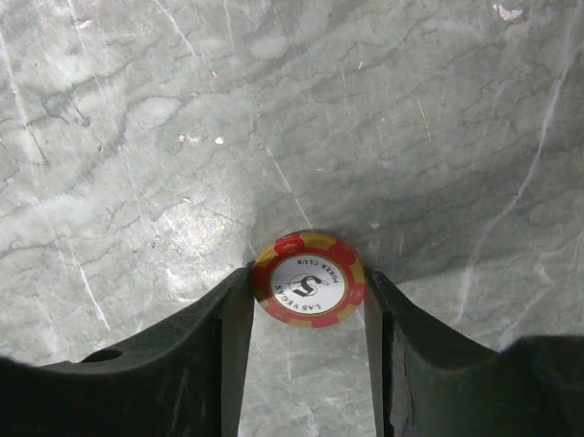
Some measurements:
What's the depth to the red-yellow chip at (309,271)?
14.3 centimeters.
